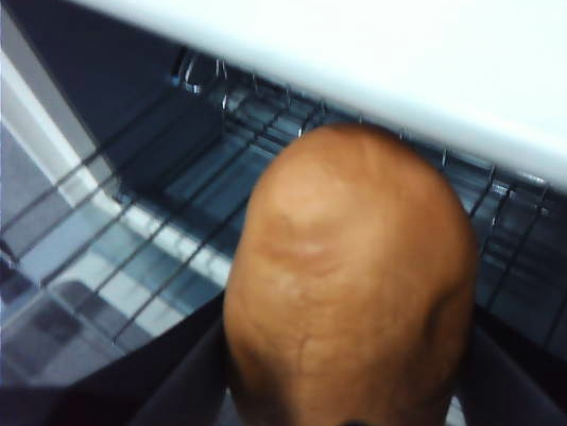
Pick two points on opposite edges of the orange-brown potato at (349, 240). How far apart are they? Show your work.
Real span ~ 5.5 cm
Endpoints: (349, 124), (349, 421)
Span in the image = 421 - 124 = 297 px
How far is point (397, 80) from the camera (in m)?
0.073
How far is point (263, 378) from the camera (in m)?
0.091
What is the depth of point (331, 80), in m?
0.079
